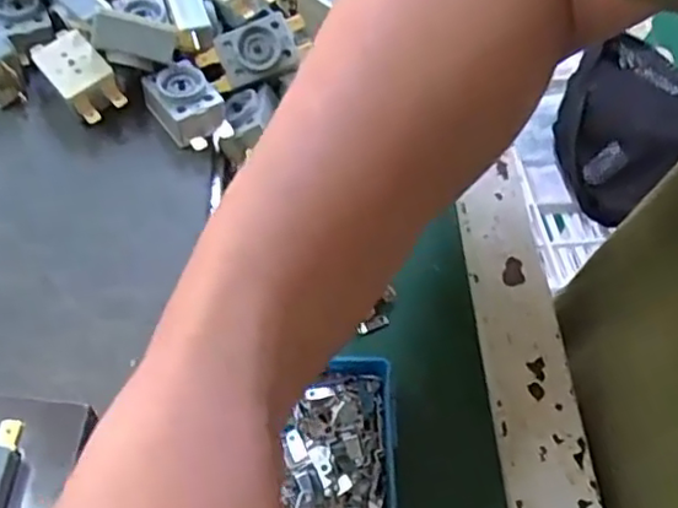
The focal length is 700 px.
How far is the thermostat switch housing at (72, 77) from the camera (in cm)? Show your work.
Opposite edges: (58, 33), (121, 108)
True span ≈ 4.8 cm
Apparent span = √((121 - 58)² + (108 - 33)²) = 98 px
Distance = focal length × true span / apparent span = 700 × 4.8 / 98 = 34.3 cm
